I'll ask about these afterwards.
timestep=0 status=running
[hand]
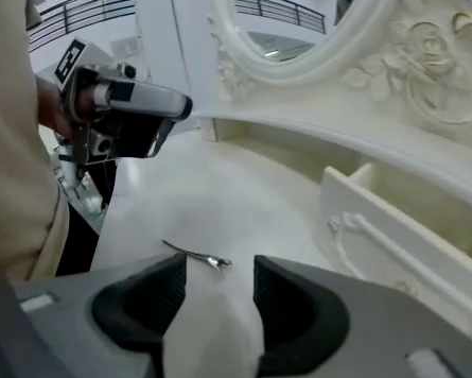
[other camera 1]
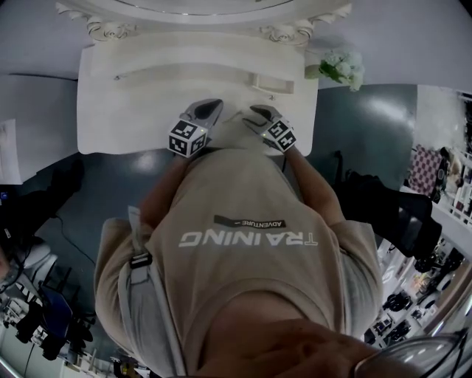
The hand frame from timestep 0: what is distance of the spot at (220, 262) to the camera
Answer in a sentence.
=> I'd say 139 millimetres.
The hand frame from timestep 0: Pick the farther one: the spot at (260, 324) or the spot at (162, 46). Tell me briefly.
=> The spot at (162, 46), by depth.
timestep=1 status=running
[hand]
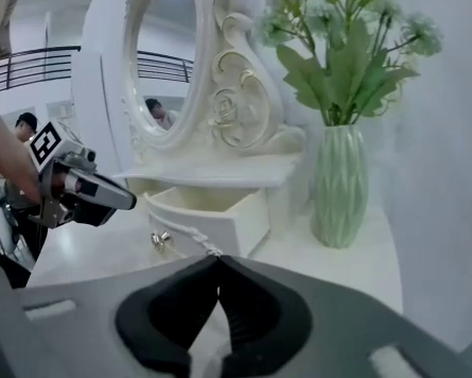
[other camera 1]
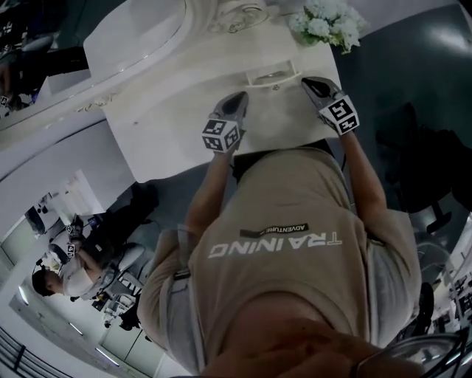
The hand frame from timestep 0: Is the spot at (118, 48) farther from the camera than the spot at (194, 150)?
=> yes
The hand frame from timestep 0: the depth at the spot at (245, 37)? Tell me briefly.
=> Roughly 340 millimetres.
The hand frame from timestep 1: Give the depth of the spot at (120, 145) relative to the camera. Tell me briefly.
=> Estimated at 942 millimetres.
